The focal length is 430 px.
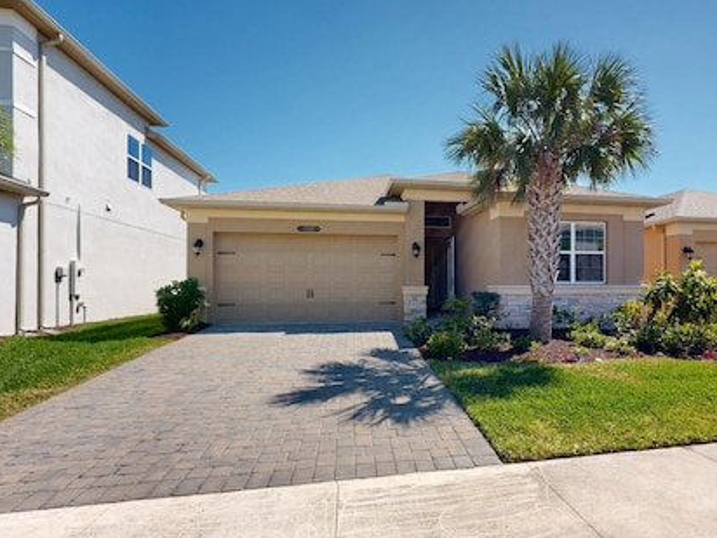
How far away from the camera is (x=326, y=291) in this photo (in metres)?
13.7

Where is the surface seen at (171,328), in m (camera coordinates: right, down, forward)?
(-4.86, 1.60, 12.48)

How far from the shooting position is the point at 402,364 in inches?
311

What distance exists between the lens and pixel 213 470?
13.7 feet

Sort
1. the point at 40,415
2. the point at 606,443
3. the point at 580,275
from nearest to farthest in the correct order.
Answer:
the point at 606,443
the point at 40,415
the point at 580,275

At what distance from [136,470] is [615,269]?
40.5ft

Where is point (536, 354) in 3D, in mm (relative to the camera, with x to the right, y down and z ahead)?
(3633, 1719, 8169)

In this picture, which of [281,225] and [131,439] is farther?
[281,225]

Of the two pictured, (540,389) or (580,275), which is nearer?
(540,389)

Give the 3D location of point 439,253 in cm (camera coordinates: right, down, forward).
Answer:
(351, -67, 1775)

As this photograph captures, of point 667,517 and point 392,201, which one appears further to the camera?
point 392,201

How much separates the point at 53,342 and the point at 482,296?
1027 centimetres

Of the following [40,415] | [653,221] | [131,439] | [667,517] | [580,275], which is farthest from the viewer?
[653,221]

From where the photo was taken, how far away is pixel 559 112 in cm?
825

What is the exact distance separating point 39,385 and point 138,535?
5337 mm

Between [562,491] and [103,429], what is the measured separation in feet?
16.5

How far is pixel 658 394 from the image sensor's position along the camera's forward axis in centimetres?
537

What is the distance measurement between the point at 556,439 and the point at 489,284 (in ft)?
26.5

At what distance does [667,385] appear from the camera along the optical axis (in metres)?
5.76

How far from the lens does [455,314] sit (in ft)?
36.2

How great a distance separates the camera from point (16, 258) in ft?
42.1

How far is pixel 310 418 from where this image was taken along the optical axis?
213 inches

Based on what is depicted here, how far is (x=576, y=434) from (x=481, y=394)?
1.64 m
